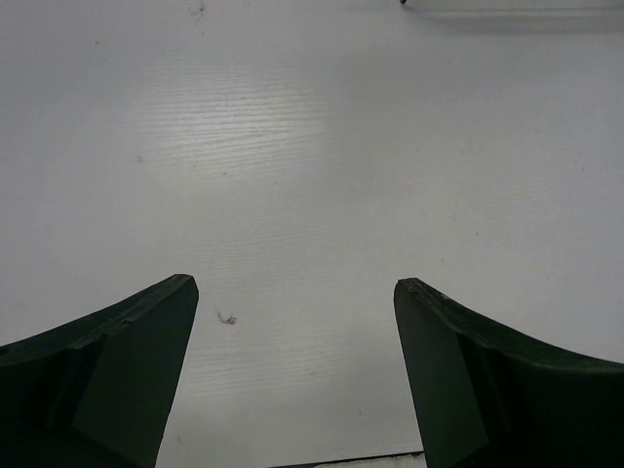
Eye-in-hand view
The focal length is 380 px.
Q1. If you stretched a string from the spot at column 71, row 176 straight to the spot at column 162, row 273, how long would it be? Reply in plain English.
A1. The direct distance between the spot at column 71, row 176 and the spot at column 162, row 273 works out to 12 centimetres.

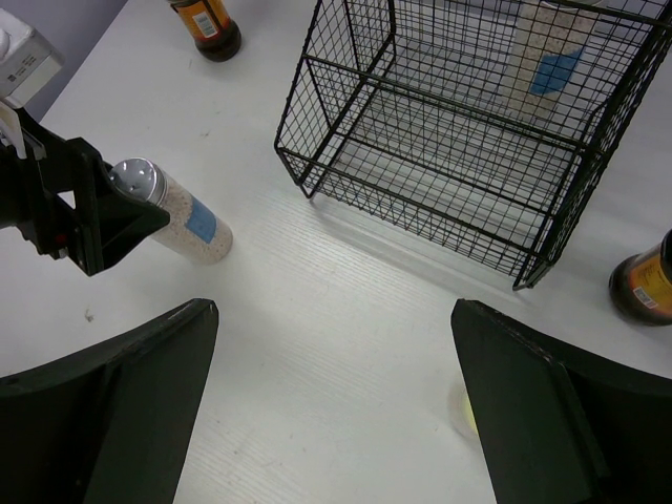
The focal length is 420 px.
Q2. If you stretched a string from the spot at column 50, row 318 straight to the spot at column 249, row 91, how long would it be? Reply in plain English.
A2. The direct distance between the spot at column 50, row 318 and the spot at column 249, row 91 works out to 39 centimetres.

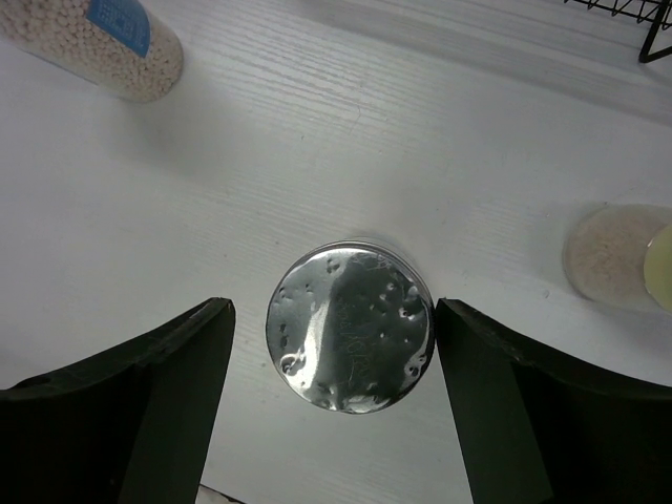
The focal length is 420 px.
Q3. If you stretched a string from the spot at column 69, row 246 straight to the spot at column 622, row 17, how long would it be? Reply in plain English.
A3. The direct distance between the spot at column 69, row 246 and the spot at column 622, row 17 works out to 41 centimetres.

